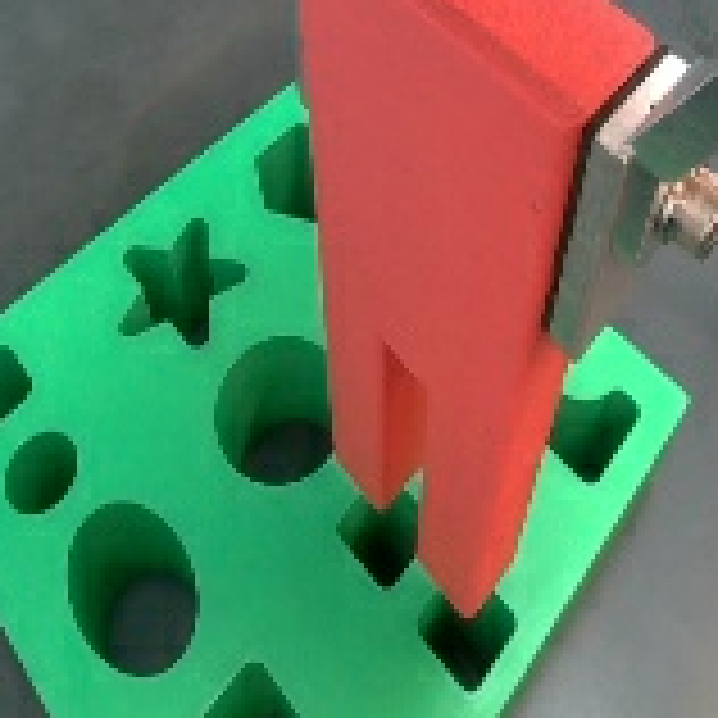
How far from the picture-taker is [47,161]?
0.366 metres

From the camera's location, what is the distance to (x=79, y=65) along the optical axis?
37.0 cm

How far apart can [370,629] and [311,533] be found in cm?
3.4

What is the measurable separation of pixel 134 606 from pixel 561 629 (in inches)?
6.90

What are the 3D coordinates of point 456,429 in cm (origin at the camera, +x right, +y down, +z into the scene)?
(2.3, 1.2, 16.6)

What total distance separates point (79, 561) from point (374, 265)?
0.165m

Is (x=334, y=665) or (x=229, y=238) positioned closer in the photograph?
(x=334, y=665)

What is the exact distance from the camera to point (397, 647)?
241 mm

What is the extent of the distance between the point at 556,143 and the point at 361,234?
0.209 ft

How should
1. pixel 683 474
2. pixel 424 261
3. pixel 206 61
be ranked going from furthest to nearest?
pixel 206 61
pixel 683 474
pixel 424 261

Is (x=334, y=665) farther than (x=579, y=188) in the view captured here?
Yes

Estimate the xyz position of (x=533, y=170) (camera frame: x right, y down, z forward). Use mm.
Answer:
(27, -22, 107)

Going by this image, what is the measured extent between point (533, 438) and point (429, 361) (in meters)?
0.029

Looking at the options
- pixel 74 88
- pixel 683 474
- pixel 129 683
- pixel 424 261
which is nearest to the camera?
pixel 424 261

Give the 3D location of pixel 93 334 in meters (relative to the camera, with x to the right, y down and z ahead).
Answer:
(-0.109, -0.008, 0.300)

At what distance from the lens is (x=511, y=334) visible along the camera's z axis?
0.132m

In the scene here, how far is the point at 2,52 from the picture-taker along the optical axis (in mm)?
351

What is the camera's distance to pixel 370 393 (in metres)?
0.194

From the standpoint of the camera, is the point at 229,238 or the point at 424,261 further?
the point at 229,238

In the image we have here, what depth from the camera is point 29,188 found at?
1.190 ft

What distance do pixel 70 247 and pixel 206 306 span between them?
79 mm

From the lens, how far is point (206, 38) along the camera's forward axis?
15.87 inches

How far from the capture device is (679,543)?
12.10 inches
